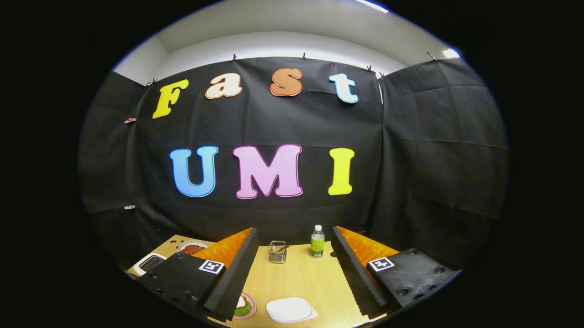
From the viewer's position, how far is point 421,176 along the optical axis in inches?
24.73

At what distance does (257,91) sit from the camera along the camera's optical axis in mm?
748

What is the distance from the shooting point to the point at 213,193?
0.726 metres

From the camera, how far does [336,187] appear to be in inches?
32.50

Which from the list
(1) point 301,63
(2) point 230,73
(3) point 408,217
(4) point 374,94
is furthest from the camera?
(4) point 374,94

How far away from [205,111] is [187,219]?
2.516ft

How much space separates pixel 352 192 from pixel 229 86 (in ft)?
3.527

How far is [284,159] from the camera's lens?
77.3cm

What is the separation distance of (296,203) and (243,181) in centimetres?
30.9

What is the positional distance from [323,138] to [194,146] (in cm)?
73.9

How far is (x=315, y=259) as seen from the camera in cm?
59.8

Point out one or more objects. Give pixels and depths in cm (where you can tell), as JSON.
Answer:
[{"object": "wooden table", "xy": [301, 278], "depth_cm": 46.1}, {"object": "white tray", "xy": [291, 310]}, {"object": "small wire basket", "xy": [277, 251]}, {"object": "pink plate", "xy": [250, 306]}, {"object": "white toaster", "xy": [149, 263]}, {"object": "green bottle", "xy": [317, 241], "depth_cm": 56.5}]

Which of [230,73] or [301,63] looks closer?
[230,73]

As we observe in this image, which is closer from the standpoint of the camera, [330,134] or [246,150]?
[246,150]

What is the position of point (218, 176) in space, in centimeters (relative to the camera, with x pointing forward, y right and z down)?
(72.8, -41.8, 4.2)

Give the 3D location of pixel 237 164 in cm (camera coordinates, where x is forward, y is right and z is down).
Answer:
(74.2, -30.5, -3.6)

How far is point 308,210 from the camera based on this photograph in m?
0.805

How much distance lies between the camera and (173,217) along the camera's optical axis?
69.0cm
